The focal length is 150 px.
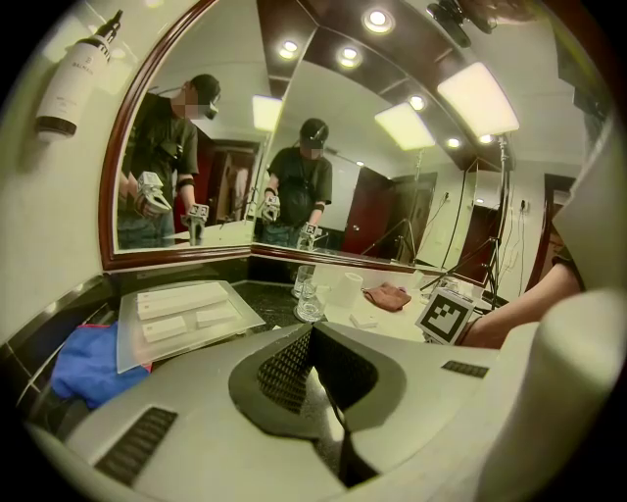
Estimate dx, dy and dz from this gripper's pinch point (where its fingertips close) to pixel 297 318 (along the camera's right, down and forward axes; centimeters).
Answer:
(-4.3, 13.1, 25.4)

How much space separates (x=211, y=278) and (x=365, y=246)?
216.0 cm

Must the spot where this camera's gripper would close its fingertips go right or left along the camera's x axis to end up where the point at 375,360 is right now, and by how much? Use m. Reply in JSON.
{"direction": "right", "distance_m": 0.022}

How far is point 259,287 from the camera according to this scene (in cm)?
46.6

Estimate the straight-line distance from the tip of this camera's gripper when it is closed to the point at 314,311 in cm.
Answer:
27.2

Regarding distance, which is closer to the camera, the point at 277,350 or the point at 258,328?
the point at 277,350

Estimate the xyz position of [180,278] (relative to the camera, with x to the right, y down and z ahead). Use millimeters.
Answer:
(-316, 76, 287)

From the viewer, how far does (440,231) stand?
1313 millimetres

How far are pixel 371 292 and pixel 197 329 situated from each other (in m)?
0.581

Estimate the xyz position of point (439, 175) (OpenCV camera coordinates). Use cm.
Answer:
(154.9, -87.8, 133.2)

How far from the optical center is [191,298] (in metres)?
0.249

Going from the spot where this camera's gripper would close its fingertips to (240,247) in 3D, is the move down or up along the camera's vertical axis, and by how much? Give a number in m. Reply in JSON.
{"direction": "up", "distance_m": 0.054}

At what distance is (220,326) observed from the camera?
0.225m

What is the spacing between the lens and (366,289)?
24.57 inches

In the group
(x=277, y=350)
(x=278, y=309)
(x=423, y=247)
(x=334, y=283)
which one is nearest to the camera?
(x=277, y=350)

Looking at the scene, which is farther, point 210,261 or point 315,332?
point 210,261

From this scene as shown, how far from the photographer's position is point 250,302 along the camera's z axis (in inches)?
14.89

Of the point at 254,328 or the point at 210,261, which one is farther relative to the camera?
the point at 210,261

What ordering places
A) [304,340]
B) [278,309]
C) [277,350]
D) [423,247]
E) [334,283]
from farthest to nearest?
[423,247] → [334,283] → [278,309] → [304,340] → [277,350]

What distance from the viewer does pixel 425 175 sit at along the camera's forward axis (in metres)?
1.525

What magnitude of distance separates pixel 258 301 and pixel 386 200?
2.370 m

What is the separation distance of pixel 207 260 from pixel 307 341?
36.5 centimetres

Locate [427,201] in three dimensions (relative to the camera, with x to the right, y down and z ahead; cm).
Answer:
(144.7, -57.4, 150.1)

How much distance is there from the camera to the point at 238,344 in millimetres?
72

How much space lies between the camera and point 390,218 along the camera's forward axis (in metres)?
2.208

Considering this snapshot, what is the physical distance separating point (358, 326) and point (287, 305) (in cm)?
20.9

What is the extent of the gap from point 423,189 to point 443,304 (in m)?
2.074
